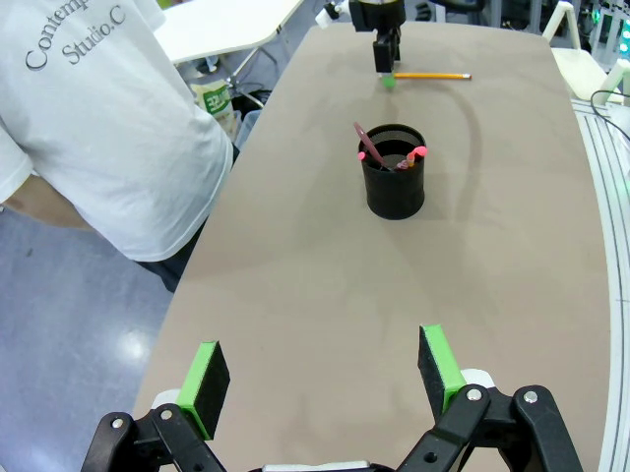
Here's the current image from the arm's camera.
How much is the width of the holder? A rough figure will do. Answer: Around 7 centimetres, I'd say.
What length does the holder have? A rough figure will do. Answer: It measures roughly 13 centimetres.
Compute the norm of the vector from the holder seen at (394, 186) to the pencil seen at (431, 76). A rough figure will do. Answer: About 34 centimetres apart.
